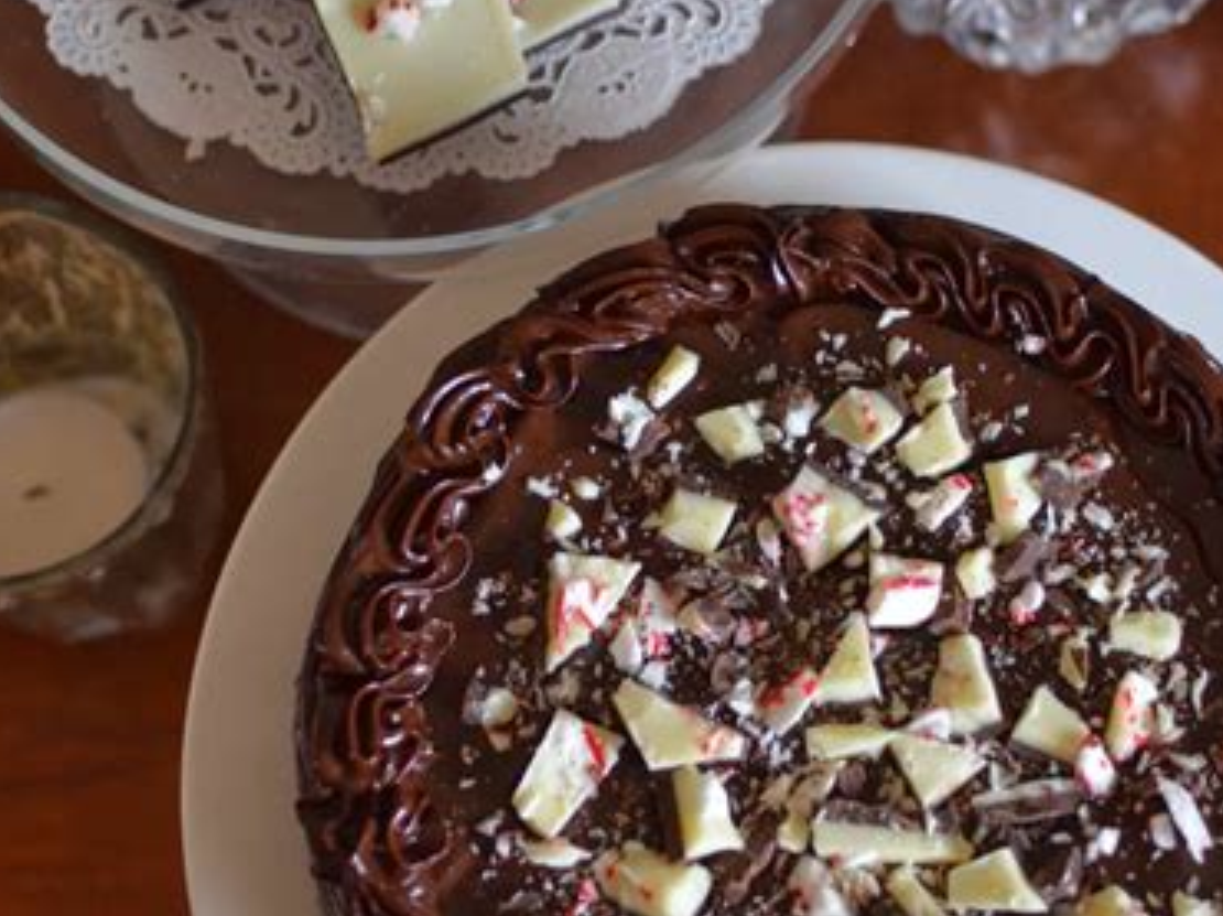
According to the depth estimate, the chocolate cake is 83 centimeters from the camera.
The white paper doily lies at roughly 89 centimeters from the camera.
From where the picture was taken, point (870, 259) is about 85 centimeters away.
